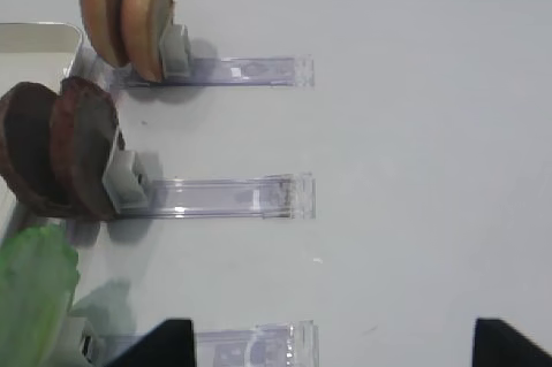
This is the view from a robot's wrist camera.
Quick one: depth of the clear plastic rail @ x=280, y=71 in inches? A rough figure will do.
Its depth is about 20 inches.
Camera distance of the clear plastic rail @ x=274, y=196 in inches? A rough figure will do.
Roughly 16 inches.
